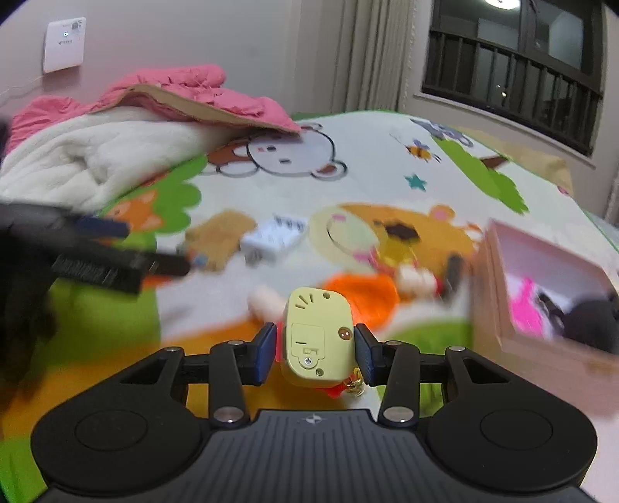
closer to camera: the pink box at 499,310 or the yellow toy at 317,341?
the yellow toy
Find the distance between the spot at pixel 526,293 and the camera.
28.2 cm
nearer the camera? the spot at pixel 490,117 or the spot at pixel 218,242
the spot at pixel 218,242
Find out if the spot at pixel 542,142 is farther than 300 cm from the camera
no
